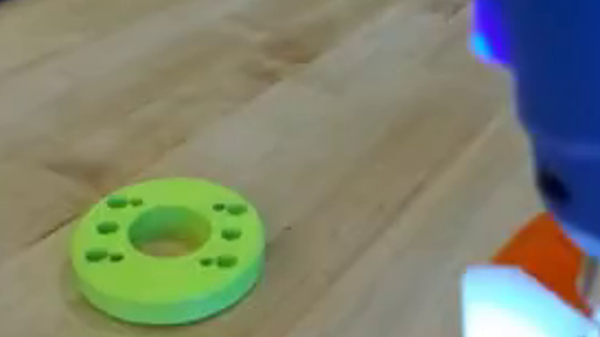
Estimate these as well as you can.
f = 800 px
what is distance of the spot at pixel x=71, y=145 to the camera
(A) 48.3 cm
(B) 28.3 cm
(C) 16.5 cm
A
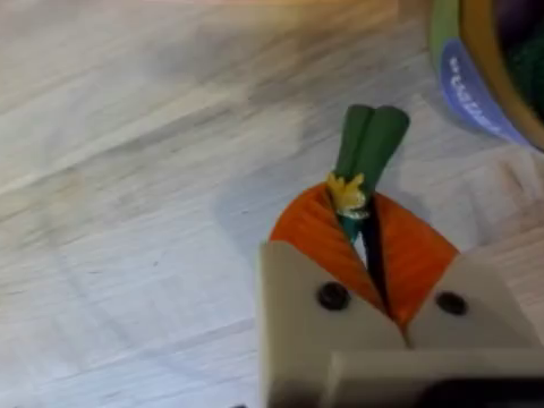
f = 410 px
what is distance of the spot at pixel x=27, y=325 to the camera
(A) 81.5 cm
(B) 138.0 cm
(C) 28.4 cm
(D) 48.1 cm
C
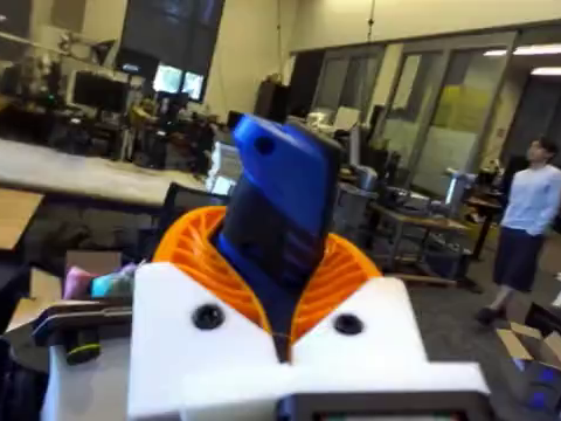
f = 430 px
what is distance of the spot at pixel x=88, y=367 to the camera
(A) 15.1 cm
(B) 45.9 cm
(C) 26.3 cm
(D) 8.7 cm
C
